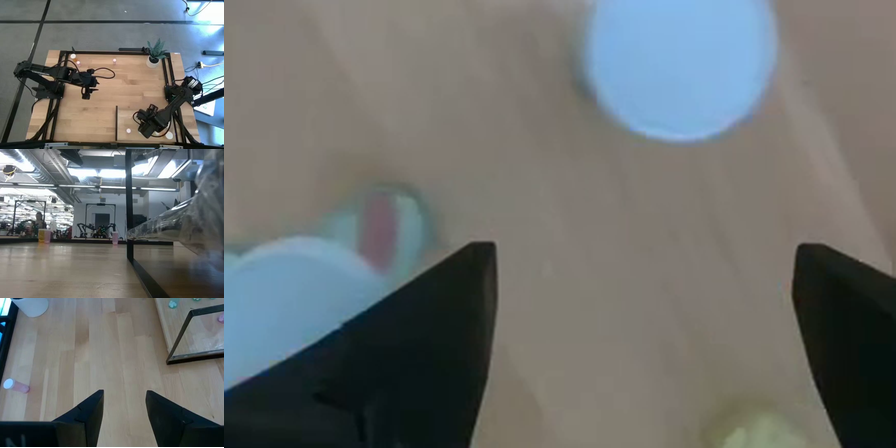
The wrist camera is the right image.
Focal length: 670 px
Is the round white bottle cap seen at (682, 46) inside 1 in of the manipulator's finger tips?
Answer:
Nope
